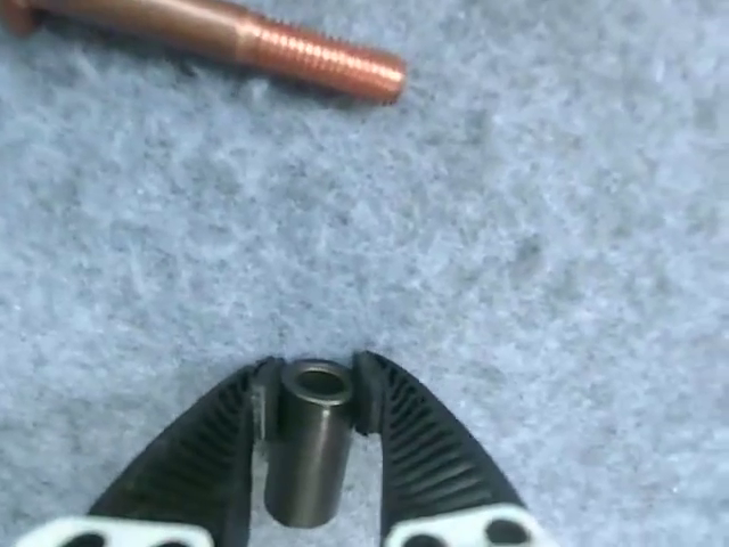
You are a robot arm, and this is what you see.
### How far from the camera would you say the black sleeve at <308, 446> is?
10.8 cm

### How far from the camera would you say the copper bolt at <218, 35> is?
8.6 cm

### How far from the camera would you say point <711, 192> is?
10.7 cm

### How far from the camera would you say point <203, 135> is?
10.0 cm

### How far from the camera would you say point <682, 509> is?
13.7 cm

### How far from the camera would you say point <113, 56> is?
9.5 cm

